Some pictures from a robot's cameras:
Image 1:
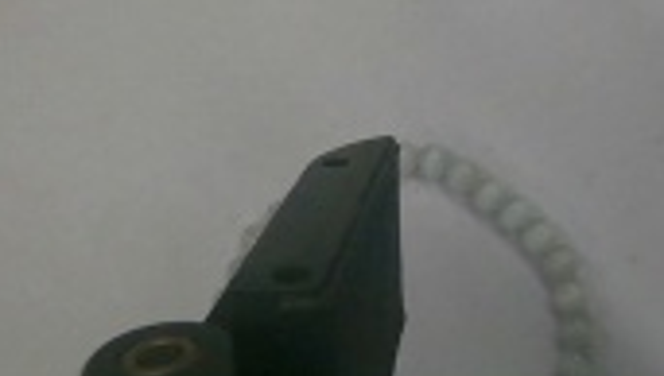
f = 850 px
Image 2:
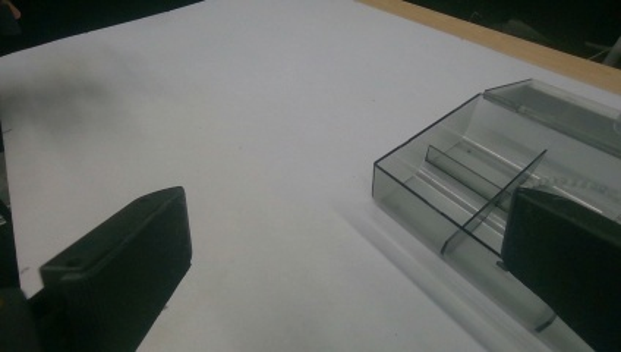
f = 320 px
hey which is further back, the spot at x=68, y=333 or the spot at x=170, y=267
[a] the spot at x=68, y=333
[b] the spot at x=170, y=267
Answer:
[b] the spot at x=170, y=267
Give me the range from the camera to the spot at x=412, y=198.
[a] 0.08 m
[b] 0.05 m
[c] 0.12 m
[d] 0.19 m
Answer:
[d] 0.19 m
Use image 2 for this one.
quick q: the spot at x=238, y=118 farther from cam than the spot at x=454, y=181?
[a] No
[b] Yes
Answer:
[b] Yes
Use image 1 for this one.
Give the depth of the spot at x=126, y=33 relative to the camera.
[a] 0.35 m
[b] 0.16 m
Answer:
[b] 0.16 m
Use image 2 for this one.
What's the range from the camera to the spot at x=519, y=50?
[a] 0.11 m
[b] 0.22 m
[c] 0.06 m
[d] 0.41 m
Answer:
[d] 0.41 m
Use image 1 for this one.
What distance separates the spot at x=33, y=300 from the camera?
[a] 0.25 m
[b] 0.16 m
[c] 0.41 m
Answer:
[b] 0.16 m
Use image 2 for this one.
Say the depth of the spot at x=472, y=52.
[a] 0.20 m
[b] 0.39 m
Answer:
[b] 0.39 m
